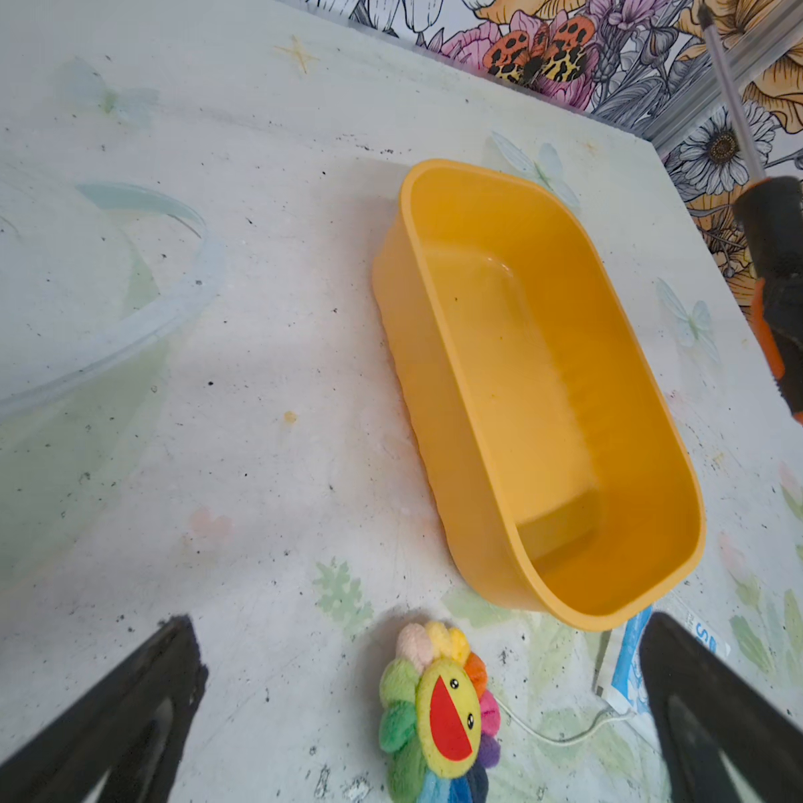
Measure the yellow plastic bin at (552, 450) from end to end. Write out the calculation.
Real size ≈ 24.8 cm
Opposite edges: (427, 161), (618, 624)
Size in the image = √((618 - 427)² + (624 - 161)²) = 501 px
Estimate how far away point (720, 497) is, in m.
0.42
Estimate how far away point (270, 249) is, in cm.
25.9
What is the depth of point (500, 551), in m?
0.20
